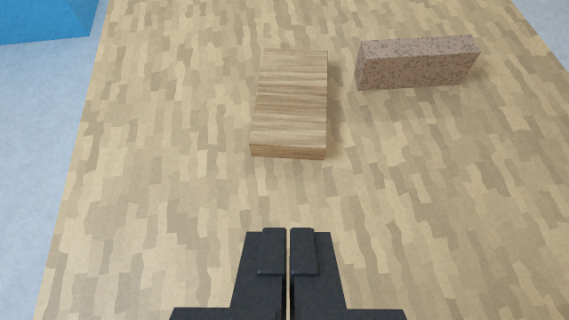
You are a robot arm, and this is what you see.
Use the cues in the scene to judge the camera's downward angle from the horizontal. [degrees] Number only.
60
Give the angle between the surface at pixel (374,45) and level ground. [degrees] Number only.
0
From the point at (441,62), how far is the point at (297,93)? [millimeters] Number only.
194
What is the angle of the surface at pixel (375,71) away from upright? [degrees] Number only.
0
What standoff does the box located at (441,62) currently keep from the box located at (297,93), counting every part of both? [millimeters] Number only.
41
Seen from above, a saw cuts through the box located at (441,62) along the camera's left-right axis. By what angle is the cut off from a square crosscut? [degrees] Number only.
89
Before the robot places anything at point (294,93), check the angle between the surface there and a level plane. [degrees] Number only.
0
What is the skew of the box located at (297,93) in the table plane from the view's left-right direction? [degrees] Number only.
85
